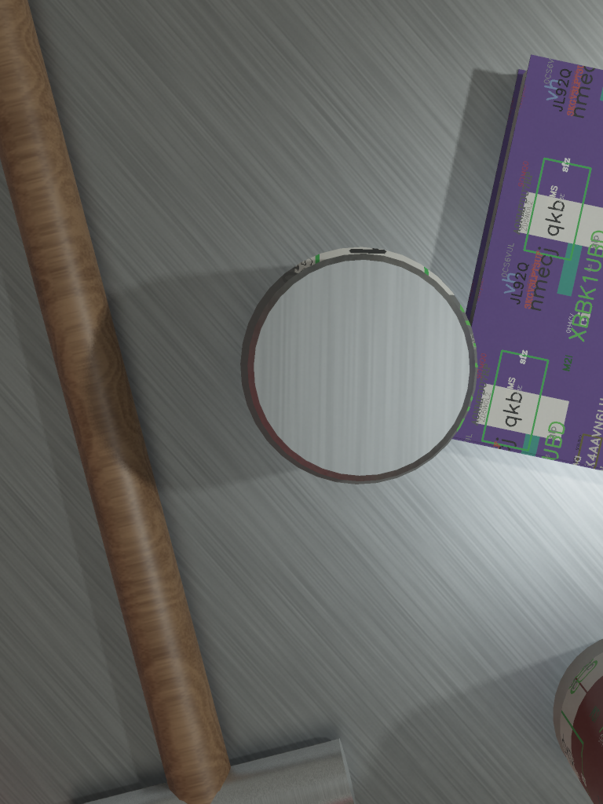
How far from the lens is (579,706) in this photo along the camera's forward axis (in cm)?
48.9

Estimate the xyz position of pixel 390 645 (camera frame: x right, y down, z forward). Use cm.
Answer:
(3.5, 9.4, 52.5)

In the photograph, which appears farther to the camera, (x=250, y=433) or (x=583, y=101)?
(x=250, y=433)

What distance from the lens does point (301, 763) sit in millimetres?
506

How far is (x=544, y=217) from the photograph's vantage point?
487 mm

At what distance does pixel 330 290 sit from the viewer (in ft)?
1.339

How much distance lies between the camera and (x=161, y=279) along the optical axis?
517 mm

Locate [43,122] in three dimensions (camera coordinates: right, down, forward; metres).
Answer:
(-0.094, -0.102, 0.491)

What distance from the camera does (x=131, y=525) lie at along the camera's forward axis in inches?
19.56

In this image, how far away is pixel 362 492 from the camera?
52.2 cm

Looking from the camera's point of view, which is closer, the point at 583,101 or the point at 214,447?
the point at 583,101

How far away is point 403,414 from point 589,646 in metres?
0.167

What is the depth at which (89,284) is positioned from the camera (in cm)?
49.6

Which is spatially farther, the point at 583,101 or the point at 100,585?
the point at 100,585

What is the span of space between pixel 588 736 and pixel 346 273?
0.610 ft

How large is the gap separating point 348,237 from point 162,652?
17.1cm

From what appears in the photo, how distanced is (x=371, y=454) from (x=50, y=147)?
0.578ft

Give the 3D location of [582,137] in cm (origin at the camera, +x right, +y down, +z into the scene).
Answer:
(10.1, -9.5, 48.6)

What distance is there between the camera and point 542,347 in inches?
19.28

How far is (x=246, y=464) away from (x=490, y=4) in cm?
19.8

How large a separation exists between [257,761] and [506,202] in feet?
0.751
